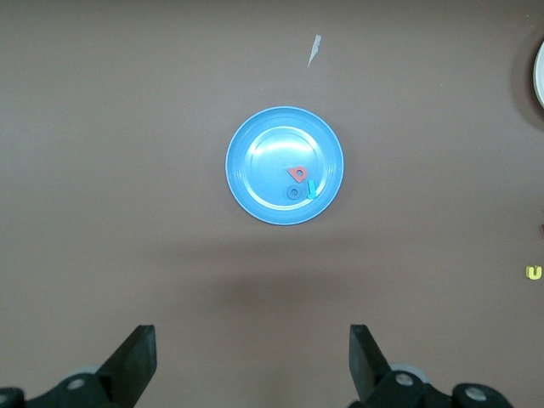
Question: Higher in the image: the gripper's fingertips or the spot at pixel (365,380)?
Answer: the gripper's fingertips

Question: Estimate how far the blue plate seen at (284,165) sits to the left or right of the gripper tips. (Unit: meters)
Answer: 0.026 to the right

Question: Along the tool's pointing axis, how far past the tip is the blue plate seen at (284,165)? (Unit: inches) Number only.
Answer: 16.4

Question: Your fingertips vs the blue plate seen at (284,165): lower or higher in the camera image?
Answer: lower

